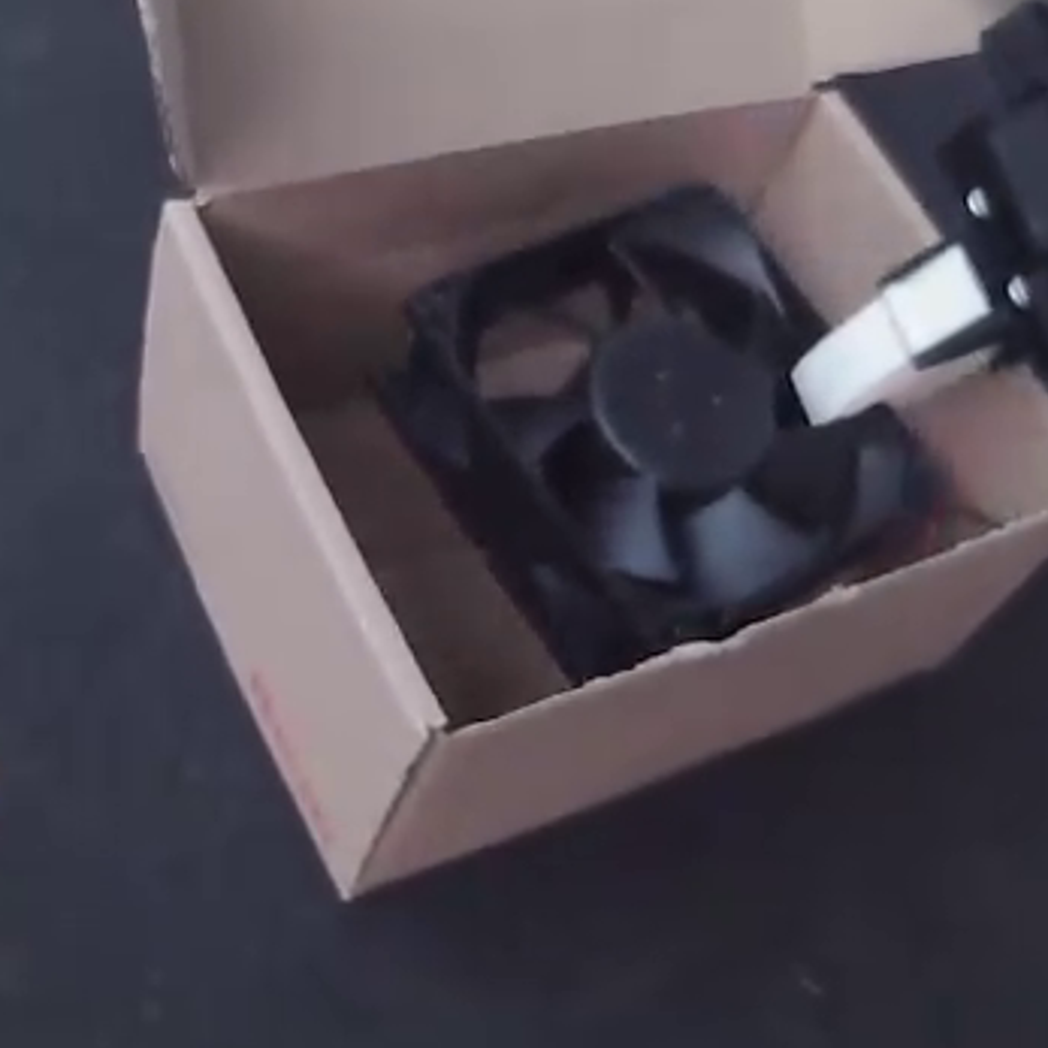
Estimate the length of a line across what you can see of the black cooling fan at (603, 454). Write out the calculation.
Actual span ~ 9.7 cm
Endpoints: (477, 539), (814, 314)
Span in the image = sqrt((814 - 477)**2 + (539 - 314)**2) = 405 px
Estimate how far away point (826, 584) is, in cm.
37.2
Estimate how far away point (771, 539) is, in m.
0.355
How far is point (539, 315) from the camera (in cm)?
41.4
